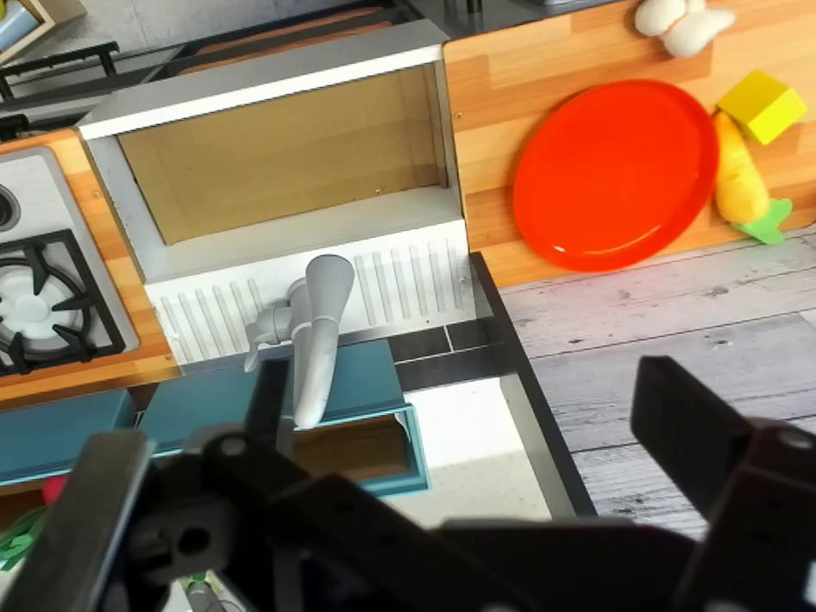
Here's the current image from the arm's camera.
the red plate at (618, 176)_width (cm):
18.5
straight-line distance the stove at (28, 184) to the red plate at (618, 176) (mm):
563
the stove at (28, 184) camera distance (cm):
61.4
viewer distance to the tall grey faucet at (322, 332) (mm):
596
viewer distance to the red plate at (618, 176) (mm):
589
